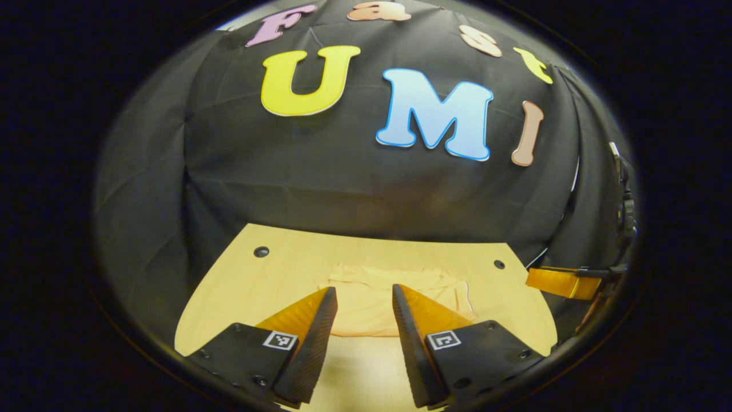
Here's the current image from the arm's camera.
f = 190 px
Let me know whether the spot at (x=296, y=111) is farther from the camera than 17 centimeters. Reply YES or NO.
YES

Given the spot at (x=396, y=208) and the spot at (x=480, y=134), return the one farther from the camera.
the spot at (x=396, y=208)

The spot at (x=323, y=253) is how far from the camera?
63.8 centimeters

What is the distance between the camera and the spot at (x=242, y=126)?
45.1 centimeters

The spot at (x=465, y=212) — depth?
66.3 centimeters

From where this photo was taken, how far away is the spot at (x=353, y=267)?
58.6 centimeters

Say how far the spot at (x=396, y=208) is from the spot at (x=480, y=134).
42.0 centimeters

